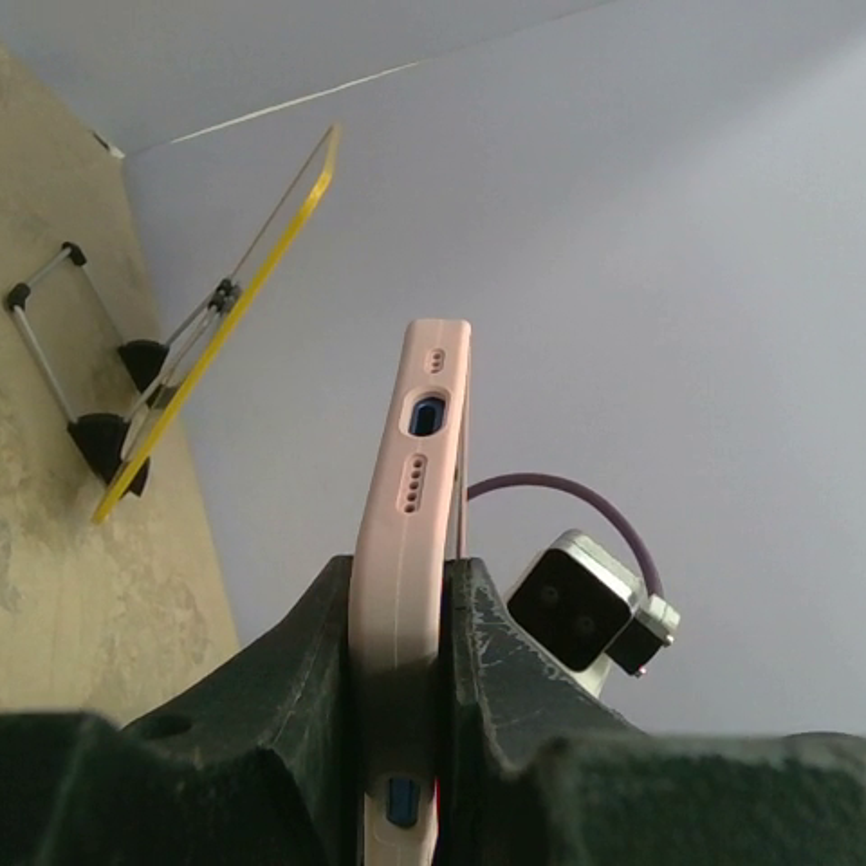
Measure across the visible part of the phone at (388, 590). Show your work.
Real span ~ 1.2 cm
Opposite edges: (350, 588), (440, 594)
Span in pixels = sqrt((440 - 350)**2 + (594 - 588)**2) = 90 px
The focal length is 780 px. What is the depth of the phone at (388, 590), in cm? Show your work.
Distance from the camera = focal length * real span / span in pixels = 780 * 1.2 / 90 = 10.4 cm
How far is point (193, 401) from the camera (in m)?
0.843
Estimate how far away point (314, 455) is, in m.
0.828
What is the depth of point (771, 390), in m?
0.802
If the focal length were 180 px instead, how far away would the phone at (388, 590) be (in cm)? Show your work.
Distance from the camera = focal length * real span / span in pixels = 180 * 1.2 / 90 = 2.4 cm
